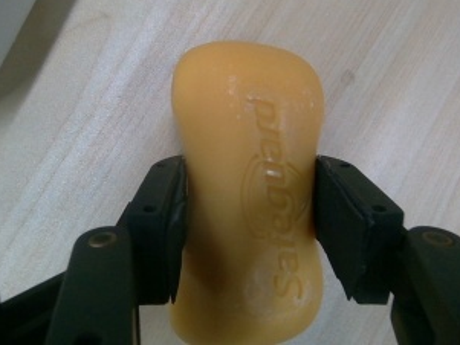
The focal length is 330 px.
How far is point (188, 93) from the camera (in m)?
0.084
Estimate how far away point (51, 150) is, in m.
0.112
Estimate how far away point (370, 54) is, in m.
0.136
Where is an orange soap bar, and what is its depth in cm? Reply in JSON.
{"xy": [248, 98], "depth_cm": 8.0}
